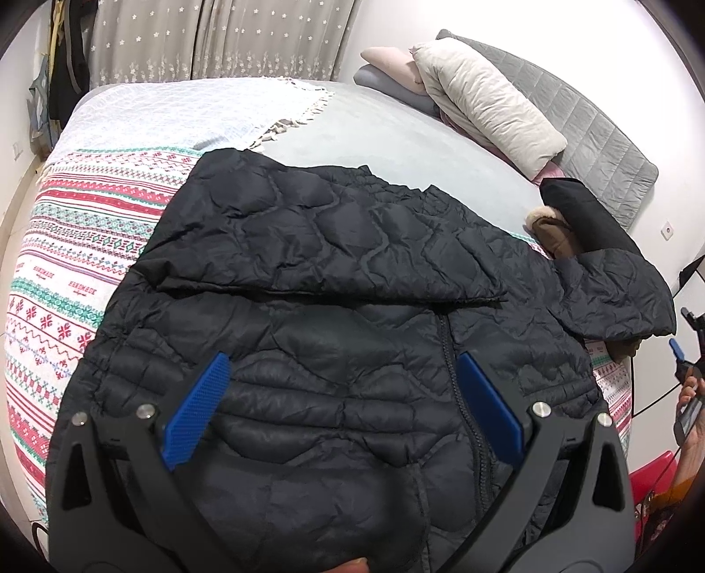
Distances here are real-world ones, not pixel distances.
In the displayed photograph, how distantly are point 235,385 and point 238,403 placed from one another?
12 millimetres

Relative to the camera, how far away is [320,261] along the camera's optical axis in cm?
22.2

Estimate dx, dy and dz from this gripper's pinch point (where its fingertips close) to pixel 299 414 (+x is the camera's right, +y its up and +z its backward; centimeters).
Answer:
(-2.8, -4.7, -2.1)

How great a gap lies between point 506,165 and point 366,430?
1208 millimetres

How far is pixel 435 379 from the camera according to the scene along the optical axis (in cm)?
20.0

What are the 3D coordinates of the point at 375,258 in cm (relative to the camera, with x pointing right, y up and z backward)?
(2.7, 2.0, -24.8)

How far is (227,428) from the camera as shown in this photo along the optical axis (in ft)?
0.427

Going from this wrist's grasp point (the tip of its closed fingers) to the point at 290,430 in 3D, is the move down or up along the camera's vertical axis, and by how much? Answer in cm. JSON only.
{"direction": "down", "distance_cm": 5.5}

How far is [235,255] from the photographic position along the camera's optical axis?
19.4 cm

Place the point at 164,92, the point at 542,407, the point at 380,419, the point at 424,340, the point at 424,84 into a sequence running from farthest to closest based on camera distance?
the point at 424,84, the point at 164,92, the point at 424,340, the point at 380,419, the point at 542,407

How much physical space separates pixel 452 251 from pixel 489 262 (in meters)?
0.062

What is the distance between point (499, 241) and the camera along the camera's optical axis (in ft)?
1.315

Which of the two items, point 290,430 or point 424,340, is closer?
point 290,430

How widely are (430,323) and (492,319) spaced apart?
9.2cm

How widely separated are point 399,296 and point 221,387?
0.575 ft

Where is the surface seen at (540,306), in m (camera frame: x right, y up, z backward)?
(0.291, -0.037, -0.330)

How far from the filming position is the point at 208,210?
0.713 feet

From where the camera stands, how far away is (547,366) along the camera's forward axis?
244 millimetres

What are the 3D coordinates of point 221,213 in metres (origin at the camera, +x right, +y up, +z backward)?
(-0.110, 0.059, -0.219)

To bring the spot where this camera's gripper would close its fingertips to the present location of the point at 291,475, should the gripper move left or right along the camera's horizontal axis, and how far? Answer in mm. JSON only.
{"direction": "left", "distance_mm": 30}

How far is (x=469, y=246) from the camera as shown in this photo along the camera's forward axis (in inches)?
13.61

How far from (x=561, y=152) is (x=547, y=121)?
170mm

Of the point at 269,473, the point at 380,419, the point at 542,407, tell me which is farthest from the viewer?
the point at 380,419

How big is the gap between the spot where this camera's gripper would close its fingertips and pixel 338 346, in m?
0.060

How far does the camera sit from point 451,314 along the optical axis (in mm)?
264

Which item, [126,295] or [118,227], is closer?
[126,295]

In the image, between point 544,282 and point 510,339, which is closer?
point 510,339
